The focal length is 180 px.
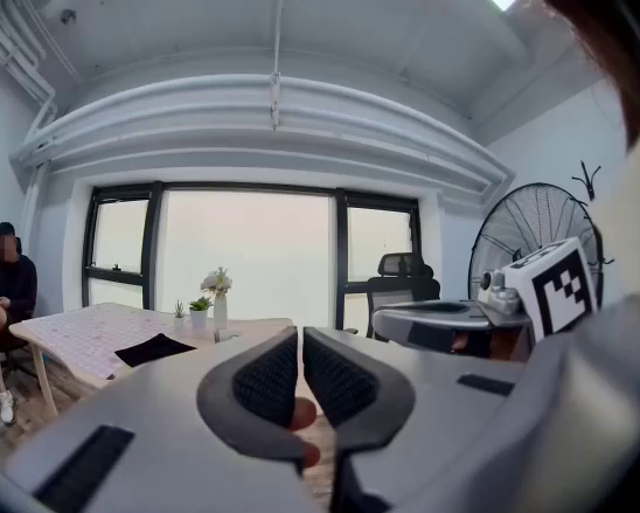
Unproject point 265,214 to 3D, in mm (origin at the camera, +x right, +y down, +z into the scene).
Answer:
(-481, -373, 1486)

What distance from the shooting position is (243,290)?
1411 mm

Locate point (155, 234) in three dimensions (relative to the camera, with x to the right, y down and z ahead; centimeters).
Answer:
(-143.0, -16.9, 116.0)

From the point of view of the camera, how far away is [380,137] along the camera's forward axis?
3.590 ft

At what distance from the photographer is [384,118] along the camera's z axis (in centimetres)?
93.9

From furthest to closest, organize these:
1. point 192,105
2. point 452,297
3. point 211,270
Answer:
point 452,297 > point 211,270 > point 192,105

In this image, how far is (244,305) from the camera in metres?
1.407

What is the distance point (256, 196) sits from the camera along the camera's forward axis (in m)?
1.469

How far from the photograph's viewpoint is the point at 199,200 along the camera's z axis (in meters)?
1.328

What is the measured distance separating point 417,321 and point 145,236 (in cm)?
186.1

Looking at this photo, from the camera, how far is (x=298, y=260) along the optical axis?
1544 mm

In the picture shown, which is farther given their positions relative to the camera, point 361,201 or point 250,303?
point 361,201

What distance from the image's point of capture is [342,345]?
0.088m

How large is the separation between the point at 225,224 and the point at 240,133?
2.515ft

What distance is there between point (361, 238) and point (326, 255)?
1.236ft

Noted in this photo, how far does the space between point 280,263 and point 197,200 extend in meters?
0.966

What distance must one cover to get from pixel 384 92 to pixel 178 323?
177.0 centimetres

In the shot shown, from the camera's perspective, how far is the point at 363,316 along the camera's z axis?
1.630m

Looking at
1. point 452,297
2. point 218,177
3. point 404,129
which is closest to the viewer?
point 404,129

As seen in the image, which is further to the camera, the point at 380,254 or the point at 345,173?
the point at 380,254

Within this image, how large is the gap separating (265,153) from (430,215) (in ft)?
5.483

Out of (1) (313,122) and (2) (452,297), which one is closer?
(1) (313,122)

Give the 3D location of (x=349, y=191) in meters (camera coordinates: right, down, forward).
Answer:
(0.291, -0.618, 1.603)
